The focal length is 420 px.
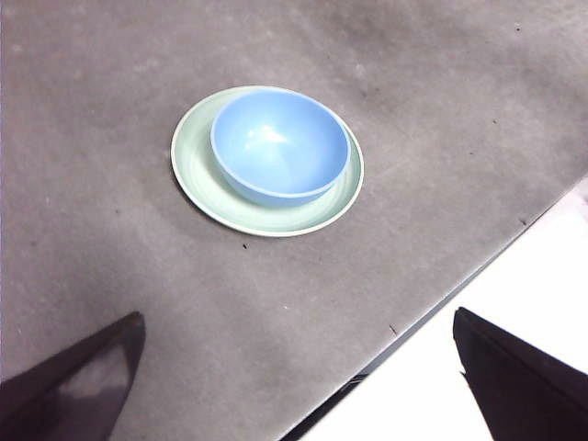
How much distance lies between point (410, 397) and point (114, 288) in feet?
0.874

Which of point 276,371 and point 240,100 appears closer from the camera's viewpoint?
point 276,371

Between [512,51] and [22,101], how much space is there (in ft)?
2.234

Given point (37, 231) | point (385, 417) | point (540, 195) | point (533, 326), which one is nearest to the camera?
point (385, 417)

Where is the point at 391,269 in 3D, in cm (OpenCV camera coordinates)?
(9.0, 4.9, 41.4)

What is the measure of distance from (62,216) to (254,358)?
218 mm

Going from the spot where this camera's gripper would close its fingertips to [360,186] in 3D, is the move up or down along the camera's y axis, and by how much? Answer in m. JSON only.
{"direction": "up", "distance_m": 0.065}

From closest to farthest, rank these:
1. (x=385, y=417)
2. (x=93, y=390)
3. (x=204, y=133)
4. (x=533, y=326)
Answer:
(x=93, y=390) < (x=385, y=417) < (x=533, y=326) < (x=204, y=133)

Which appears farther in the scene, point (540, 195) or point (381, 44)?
point (381, 44)

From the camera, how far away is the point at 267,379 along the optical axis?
0.339 metres

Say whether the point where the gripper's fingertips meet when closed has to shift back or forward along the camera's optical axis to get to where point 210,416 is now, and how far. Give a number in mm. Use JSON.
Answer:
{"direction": "forward", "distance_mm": 195}

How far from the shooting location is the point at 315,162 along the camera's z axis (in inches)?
17.69

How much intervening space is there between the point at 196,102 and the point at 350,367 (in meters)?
0.337

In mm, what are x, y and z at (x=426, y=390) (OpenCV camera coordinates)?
(108, 145, 359)

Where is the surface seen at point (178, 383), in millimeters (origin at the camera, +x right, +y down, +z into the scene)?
(-95, 127, 326)

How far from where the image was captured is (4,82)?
45.1 centimetres

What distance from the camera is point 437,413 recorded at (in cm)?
35.1

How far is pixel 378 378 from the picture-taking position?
35.7cm

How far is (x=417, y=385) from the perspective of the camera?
1.181 feet

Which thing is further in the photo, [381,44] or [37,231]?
[381,44]

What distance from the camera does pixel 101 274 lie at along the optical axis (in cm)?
36.0

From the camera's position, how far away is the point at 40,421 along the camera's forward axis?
0.264ft

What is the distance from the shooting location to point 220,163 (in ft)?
1.281

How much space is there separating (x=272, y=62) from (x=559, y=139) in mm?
401

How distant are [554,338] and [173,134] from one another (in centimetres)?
44.1

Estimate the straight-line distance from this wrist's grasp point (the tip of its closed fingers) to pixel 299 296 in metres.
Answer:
0.262

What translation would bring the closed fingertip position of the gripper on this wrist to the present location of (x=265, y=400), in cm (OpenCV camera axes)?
(-2.9, 11.2, 20.8)
